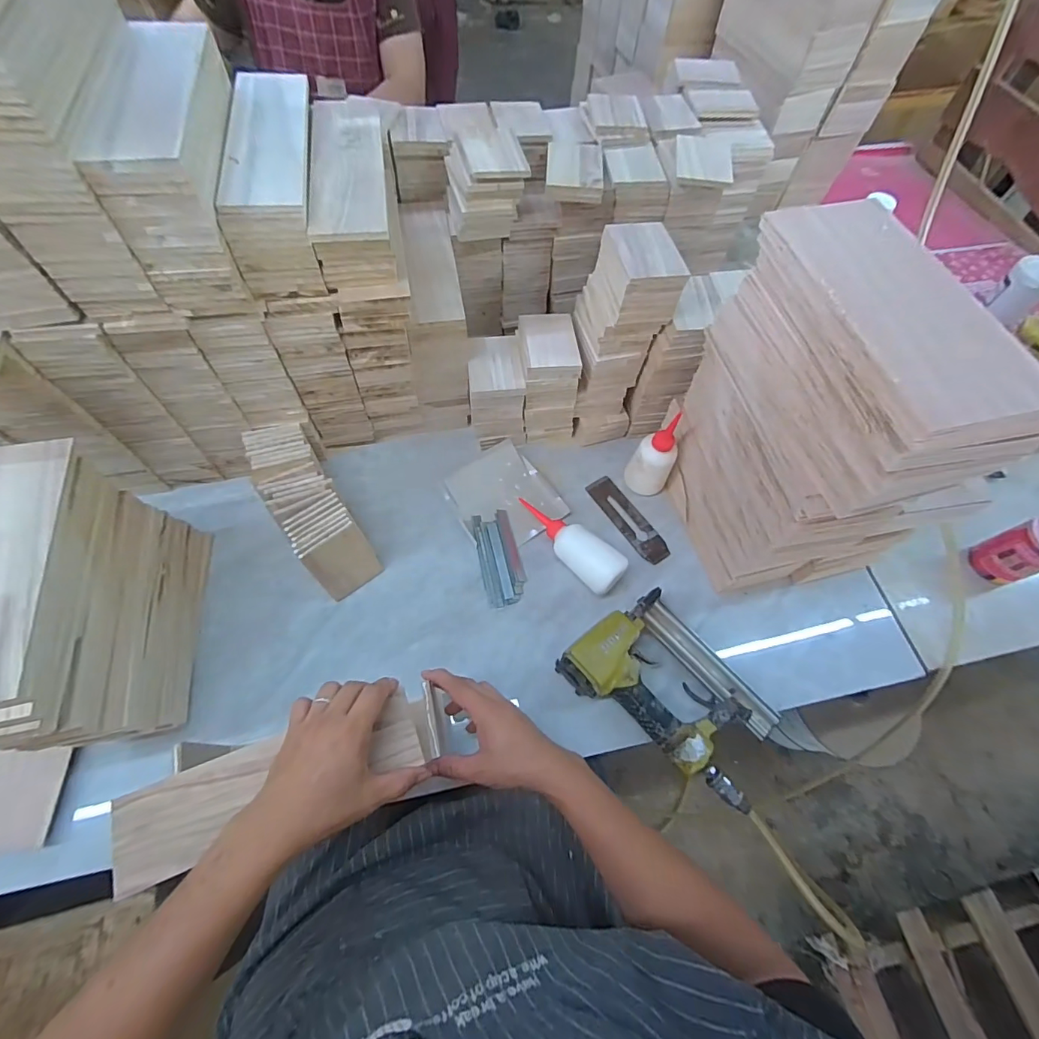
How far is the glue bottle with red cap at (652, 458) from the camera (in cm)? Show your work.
Endpoints: (679, 409), (637, 494)
Real size ≈ 13.6 cm
Apparent size = √((679 - 637)² + (494 - 409)²) = 95 px
Focal length ≈ 470 px
Depth = focal length × real size / apparent size = 470 × 13.6 / 95 = 67.3 cm
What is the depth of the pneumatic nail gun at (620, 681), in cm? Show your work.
Endpoints: (584, 632), (748, 808)
Real size ≈ 29.5 cm
Apparent size = √((748 - 584)² + (808 - 632)²) = 241 px
Depth = focal length × real size / apparent size = 470 × 29.5 / 241 = 57.5 cm
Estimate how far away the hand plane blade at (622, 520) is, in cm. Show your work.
Endpoints: (594, 481), (663, 560)
Real size ≈ 16.0 cm
Apparent size = √((663 - 594)² + (560 - 481)²) = 105 px
Depth = focal length × real size / apparent size = 470 × 16.0 / 105 = 71.6 cm
